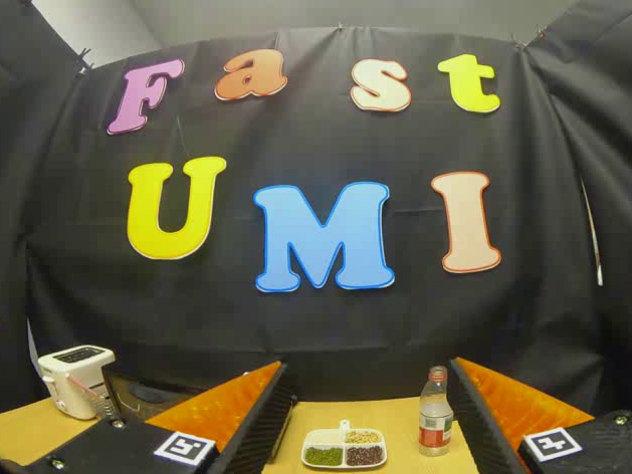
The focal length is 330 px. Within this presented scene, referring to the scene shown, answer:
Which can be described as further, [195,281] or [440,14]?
[440,14]

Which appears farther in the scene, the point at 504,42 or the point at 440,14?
the point at 440,14

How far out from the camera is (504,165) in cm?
75.7

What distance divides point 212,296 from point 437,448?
0.628 meters

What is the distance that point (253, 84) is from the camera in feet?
2.846

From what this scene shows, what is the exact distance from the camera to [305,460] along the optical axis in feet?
1.450

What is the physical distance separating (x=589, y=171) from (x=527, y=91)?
1.248ft

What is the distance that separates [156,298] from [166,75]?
81.4 cm

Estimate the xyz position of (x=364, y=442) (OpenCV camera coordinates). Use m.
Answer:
(0.073, 0.446, 0.492)

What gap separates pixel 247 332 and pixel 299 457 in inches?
14.41

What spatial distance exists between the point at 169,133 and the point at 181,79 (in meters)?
0.247

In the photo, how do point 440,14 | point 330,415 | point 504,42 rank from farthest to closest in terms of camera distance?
point 440,14
point 504,42
point 330,415

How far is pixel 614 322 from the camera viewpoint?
0.534 metres

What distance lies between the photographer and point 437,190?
0.764 m

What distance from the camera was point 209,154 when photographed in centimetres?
82.2

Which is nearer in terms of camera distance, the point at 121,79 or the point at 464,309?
the point at 464,309

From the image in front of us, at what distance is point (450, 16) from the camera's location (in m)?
1.743

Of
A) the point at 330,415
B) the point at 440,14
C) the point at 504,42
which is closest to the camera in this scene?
the point at 330,415

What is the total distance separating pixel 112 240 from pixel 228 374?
52.8 centimetres

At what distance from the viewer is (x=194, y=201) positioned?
79.3 centimetres

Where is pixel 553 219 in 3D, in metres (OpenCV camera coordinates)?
(0.632, -0.053, 0.691)

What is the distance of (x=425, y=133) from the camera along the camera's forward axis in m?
0.797

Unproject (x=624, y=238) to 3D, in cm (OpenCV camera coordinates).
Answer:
(74.9, 0.8, 51.6)
